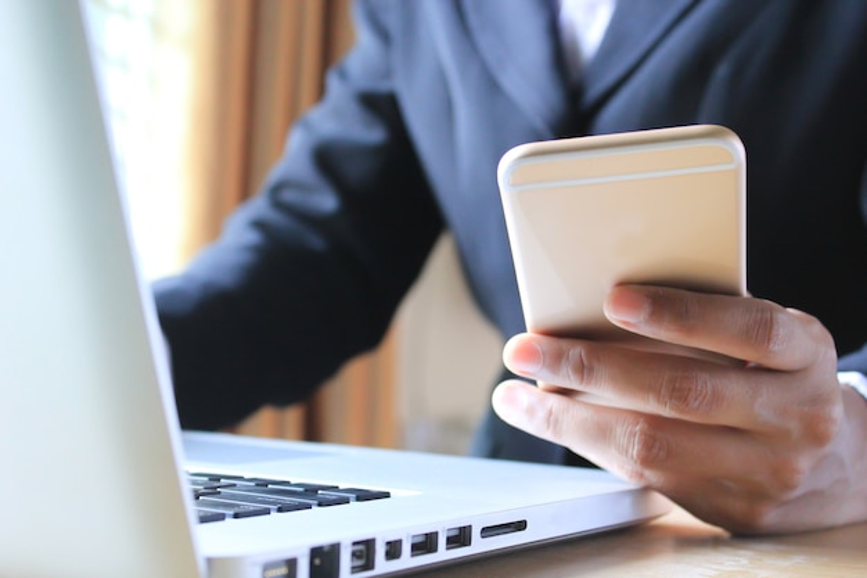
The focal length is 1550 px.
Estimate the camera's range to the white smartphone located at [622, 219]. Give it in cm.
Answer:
43.6 cm
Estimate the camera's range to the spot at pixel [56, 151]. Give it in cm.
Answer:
30.6 cm
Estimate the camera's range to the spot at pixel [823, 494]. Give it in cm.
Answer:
48.2 cm
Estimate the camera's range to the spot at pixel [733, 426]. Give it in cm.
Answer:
46.0 cm
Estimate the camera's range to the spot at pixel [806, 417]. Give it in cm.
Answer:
46.1 cm
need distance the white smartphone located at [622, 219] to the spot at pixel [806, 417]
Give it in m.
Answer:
0.086 m
